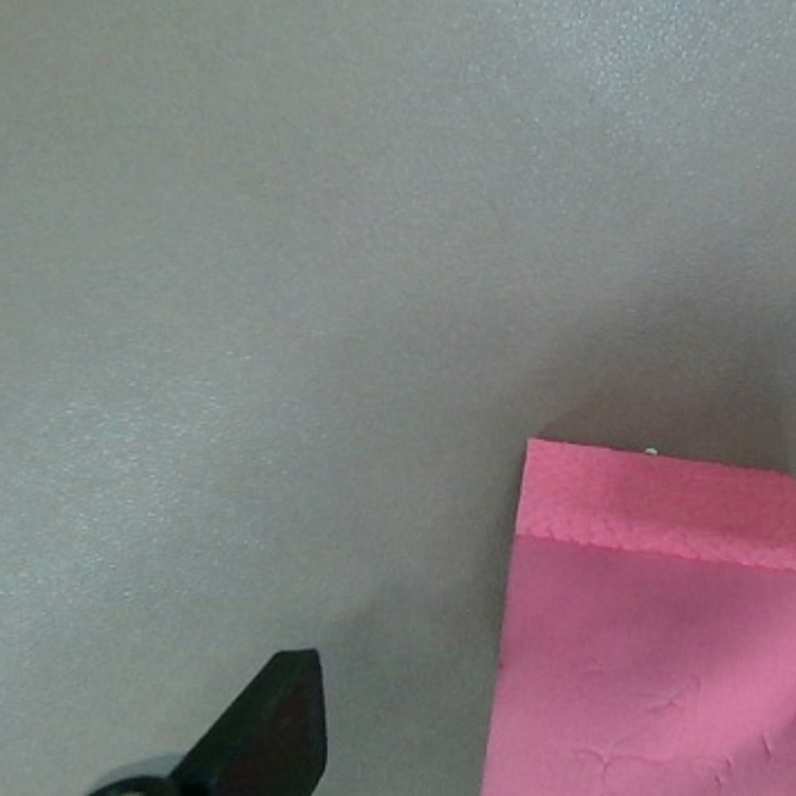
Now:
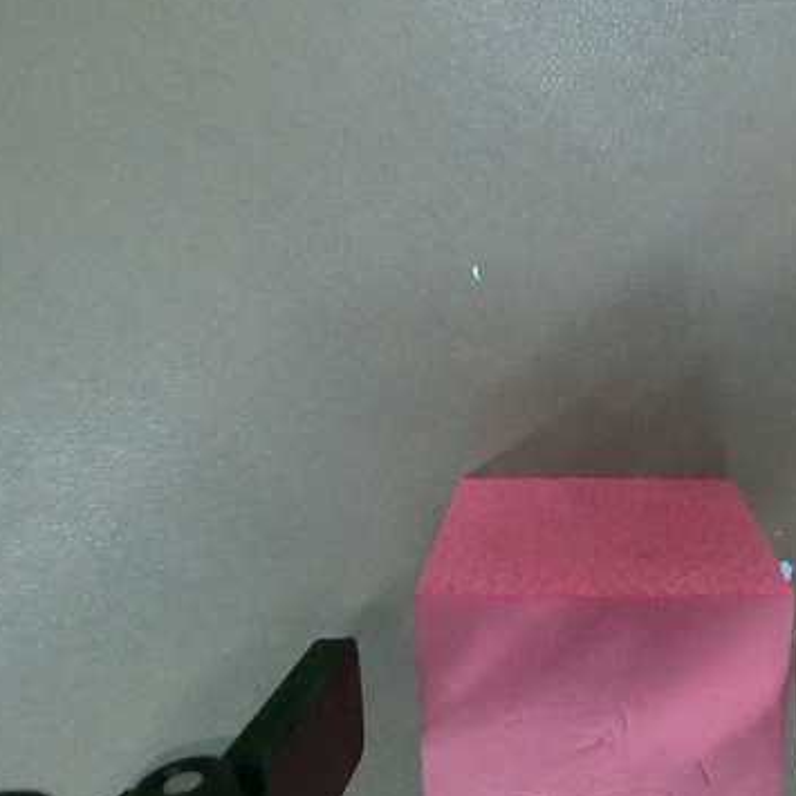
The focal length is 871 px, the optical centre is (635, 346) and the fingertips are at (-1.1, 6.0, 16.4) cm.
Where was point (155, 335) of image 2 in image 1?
[221, 317]
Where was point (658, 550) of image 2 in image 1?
[739, 526]
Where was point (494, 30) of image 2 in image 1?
[554, 26]
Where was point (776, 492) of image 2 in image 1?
out of view
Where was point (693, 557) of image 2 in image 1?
[776, 536]
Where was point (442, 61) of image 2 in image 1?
[503, 55]
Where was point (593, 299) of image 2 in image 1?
[644, 289]
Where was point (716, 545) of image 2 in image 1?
[794, 529]
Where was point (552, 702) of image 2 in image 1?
[630, 659]
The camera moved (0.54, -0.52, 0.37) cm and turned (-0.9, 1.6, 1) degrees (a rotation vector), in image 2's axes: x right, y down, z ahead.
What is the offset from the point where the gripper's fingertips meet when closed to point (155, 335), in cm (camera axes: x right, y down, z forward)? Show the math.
Same point in image 1: (221, 317)
Lens distortion: small
With the camera's turn undone = (221, 317) rotated by (0.9, -1.6, -1) degrees = (190, 310)
Parallax in x = 190 − 155 = 35 px
Pixels from centre = 190 − 635 = -445 px
Depth = (focal length × move right − pixels from centre × move ahead) ÷ parallax = (871 × 0.54 − (-445) × 0.37) ÷ 35 = (470.34 − (-164.65)) ÷ 35 = 634.99 ÷ 35 = 18.1 cm
Right of the camera = (x − centre x) × depth ÷ focal length = (155 − 635) × 18.1 ÷ 871 = -10.0 cm
Down from the camera = (y − centre y) × depth ÷ focal length = (335 − 346) × 18.1 ÷ 871 = -0.2 cm
Offset = (right, down, depth) − fingertips = (-10.0, -0.2, 18.1) − (-1.1, 6.0, 16.4) = (-8.9, -6.2, 1.7) cm
Between the fingers? no
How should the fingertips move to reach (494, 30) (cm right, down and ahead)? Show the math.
Same point in image 1: (554, 26)
Lens distortion: small
With the camera's turn undone = (554, 26) rotated by (0.9, -1.6, -1) degrees = (523, 11)
Parallax in x = 523 − 494 = 29 px
Pixels from centre = 523 − 635 = -112 px
Depth = (focal length × move right − pixels from centre × move ahead) ÷ parallax = (871 × 0.54 − (-112) × 0.37) ÷ 29 = (470.34 − (-41.44)) ÷ 29 = 511.78 ÷ 29 = 17.6 cm
Right of the camera = (x − centre x) × depth ÷ focal length = (494 − 635) × 17.6 ÷ 871 = -2.8 cm
Down from the camera = (y − centre y) × depth ÷ focal length = (30 − 346) × 17.6 ÷ 871 = -6.4 cm
Offset = (right, down, depth) − fingertips = (-2.8, -6.4, 17.6) − (-1.1, 6.0, 16.4) = (-1.7, -12.4, 1.2) cm
Between the fingers? no
